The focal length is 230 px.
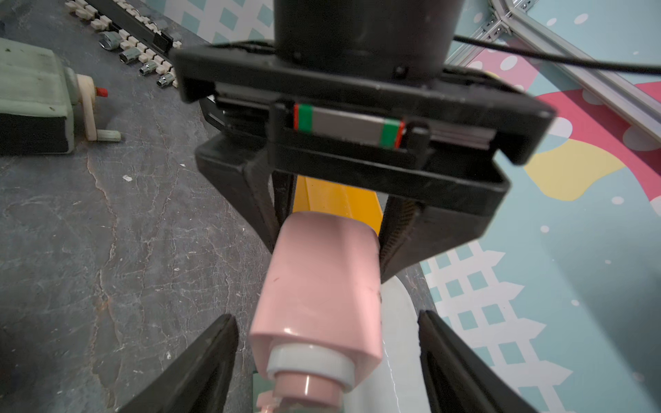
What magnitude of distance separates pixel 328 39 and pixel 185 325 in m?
0.255

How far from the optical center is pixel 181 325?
21.6 centimetres

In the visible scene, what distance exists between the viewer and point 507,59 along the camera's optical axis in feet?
1.772

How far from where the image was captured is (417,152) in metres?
0.064

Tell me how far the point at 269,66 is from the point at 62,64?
285mm

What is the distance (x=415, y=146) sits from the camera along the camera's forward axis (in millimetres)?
63

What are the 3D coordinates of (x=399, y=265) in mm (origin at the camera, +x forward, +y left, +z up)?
(103, -33, -27)

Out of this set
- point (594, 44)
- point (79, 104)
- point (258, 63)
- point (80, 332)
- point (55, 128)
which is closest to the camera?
point (258, 63)

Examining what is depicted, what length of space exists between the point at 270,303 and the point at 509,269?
0.537m

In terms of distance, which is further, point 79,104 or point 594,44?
point 594,44

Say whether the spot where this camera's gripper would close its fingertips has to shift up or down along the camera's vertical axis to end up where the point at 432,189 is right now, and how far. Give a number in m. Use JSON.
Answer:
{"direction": "up", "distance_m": 0.054}

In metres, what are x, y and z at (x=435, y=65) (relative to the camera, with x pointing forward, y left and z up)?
(0.070, -0.033, 0.038)

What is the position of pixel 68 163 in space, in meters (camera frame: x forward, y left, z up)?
(0.222, 0.248, 0.033)

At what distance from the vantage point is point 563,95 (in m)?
0.448

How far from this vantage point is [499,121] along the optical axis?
5.6cm

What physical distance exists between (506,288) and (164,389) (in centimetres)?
56.5

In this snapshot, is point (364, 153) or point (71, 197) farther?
point (71, 197)

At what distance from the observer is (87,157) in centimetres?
23.4

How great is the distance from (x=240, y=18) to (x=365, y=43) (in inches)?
22.42

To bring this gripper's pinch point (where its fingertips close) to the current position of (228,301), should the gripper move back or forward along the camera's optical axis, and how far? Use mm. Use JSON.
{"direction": "forward", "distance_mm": 156}

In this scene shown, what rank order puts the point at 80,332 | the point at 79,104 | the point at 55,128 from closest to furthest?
the point at 80,332 → the point at 55,128 → the point at 79,104

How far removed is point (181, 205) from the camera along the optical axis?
0.270m

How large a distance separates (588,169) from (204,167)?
59.2 cm

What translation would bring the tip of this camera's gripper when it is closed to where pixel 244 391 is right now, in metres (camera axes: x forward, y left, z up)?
(0.126, 0.078, -0.121)

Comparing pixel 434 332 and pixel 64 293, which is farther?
pixel 64 293

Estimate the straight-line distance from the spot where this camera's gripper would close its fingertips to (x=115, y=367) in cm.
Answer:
19.6

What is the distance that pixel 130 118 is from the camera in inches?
11.13
